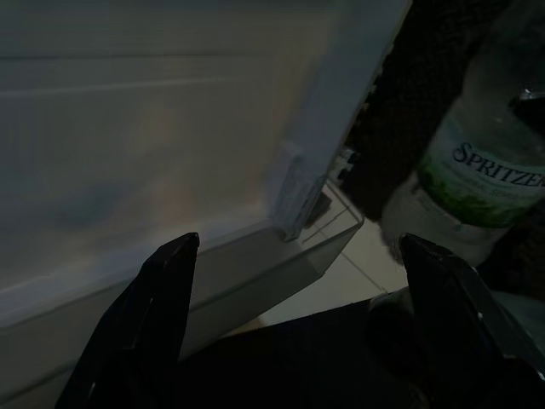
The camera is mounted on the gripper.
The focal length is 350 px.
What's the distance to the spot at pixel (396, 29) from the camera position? It's roughly 28.5 cm from the lens.
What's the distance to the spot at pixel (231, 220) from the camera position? It's roughly 39.9 cm from the lens.
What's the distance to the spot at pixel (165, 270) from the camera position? It's roughly 8.6 cm from the lens.
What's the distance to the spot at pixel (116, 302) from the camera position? It's roughly 7.8 cm from the lens.
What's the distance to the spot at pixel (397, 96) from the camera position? It's roughly 86.8 cm from the lens.
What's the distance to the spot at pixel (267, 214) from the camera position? It's roughly 42.6 cm from the lens.
